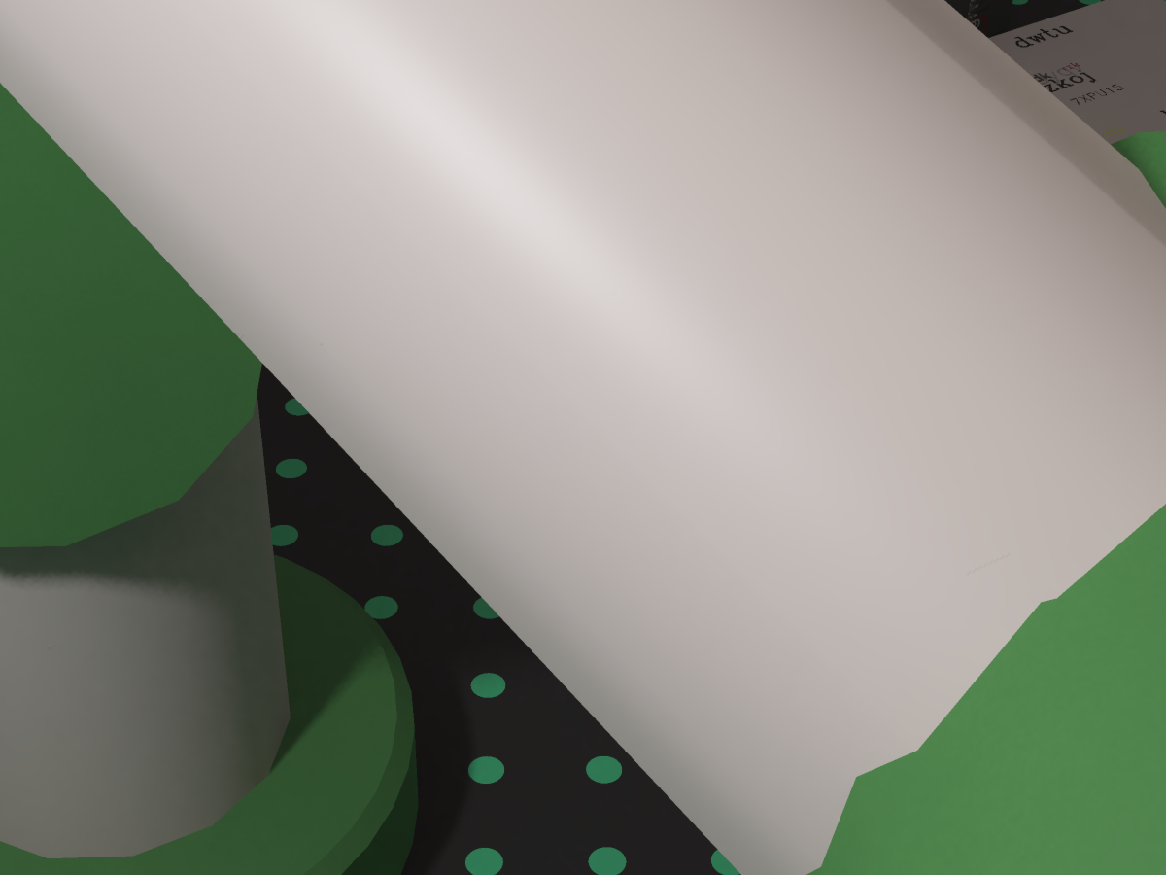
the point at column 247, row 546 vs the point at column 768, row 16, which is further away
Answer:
the point at column 247, row 546
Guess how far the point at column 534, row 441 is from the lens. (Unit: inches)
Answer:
8.3 inches
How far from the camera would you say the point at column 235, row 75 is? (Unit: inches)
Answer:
8.7 inches
